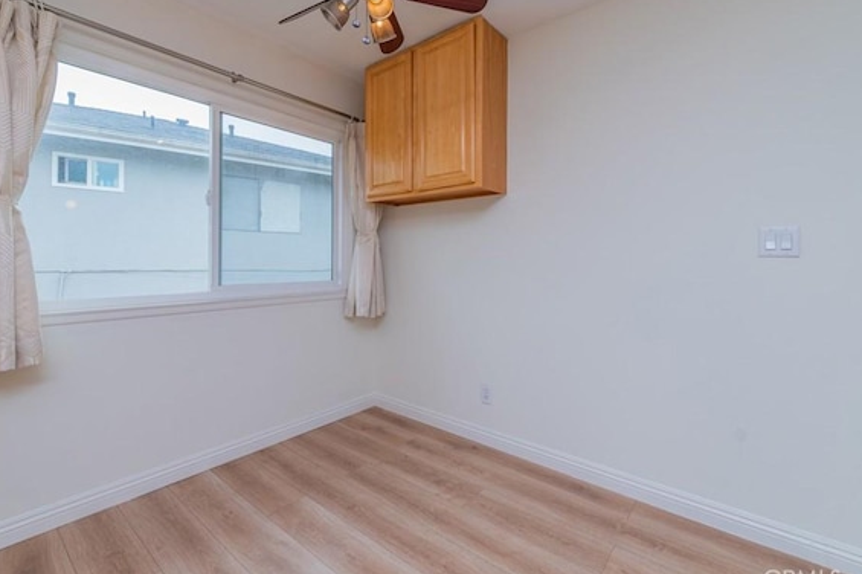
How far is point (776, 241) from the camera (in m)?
1.59
